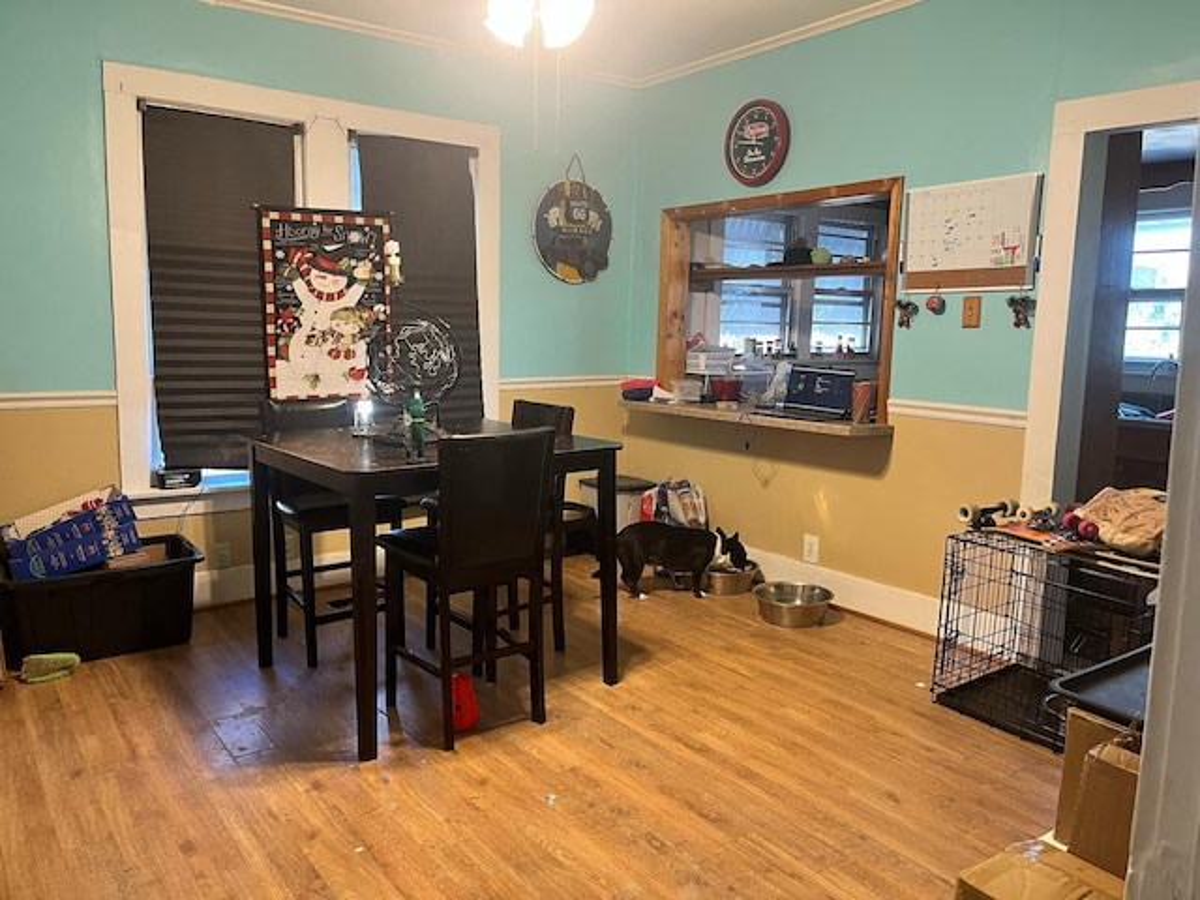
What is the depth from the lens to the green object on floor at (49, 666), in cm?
315.9
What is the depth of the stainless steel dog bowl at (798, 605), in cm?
391.6
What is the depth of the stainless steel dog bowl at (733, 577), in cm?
425.8
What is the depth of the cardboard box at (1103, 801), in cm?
126.0
